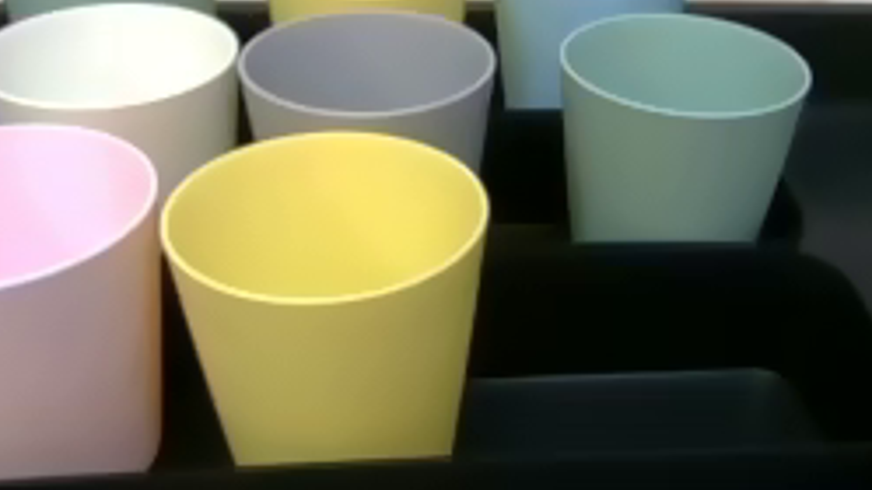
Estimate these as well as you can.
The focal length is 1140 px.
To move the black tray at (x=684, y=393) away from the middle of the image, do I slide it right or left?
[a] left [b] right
b

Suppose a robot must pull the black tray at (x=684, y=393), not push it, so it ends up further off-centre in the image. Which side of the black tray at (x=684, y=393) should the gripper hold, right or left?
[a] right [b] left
a

